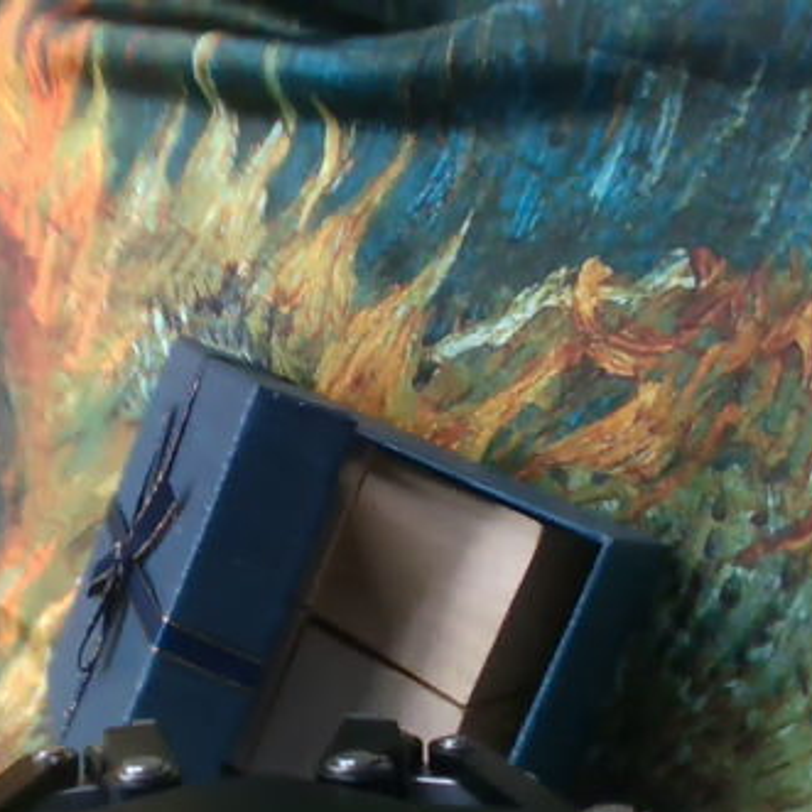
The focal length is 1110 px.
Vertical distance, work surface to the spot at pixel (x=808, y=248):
0.00 m
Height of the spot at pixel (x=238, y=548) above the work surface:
0.12 m
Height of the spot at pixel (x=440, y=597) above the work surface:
0.06 m
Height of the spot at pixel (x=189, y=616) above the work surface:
0.12 m
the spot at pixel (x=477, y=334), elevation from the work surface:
0.00 m
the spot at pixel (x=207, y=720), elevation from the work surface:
0.11 m
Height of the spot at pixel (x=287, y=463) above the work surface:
0.11 m
